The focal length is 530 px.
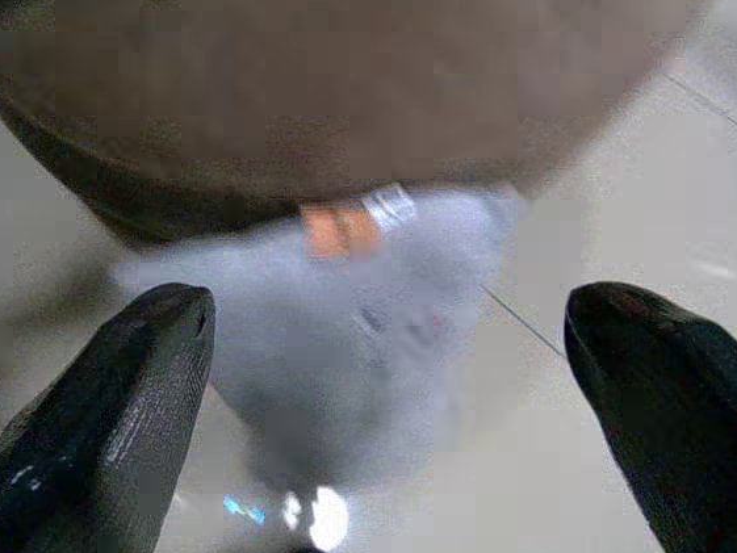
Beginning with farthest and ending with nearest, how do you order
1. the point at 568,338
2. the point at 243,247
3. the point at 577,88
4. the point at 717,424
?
1. the point at 577,88
2. the point at 243,247
3. the point at 568,338
4. the point at 717,424

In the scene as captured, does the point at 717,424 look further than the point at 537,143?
No

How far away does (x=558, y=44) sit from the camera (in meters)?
0.43

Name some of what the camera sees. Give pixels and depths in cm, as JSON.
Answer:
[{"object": "pillow", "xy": [338, 329], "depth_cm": 37.9}]

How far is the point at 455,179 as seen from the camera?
426 millimetres

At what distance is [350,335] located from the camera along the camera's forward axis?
384 millimetres

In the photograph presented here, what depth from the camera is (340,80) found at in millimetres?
382

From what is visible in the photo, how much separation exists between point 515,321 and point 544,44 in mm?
426

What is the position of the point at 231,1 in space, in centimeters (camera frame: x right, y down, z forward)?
(-10.1, -20.4, 38.3)

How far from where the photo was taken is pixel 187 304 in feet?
0.30

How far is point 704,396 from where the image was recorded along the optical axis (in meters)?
0.07

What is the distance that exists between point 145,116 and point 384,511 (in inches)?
20.67

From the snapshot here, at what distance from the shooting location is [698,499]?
72 mm

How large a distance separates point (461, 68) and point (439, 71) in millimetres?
18

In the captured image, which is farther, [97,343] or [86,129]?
[86,129]

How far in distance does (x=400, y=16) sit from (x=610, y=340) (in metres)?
0.37

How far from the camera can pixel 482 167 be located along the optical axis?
43.4cm

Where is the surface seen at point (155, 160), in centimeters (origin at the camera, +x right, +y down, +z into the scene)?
(-15.9, -8.7, 38.9)
